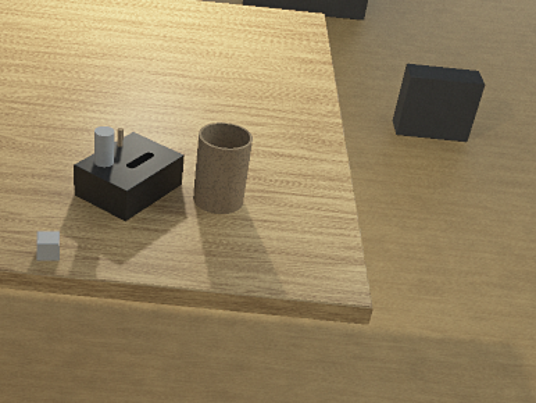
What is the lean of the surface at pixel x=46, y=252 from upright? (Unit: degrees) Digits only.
0
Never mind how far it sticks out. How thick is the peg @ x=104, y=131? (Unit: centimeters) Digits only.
2.7
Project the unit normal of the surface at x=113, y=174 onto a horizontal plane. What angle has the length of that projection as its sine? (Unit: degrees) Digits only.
1
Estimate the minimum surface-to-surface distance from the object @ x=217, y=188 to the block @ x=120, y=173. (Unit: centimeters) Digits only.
2.5
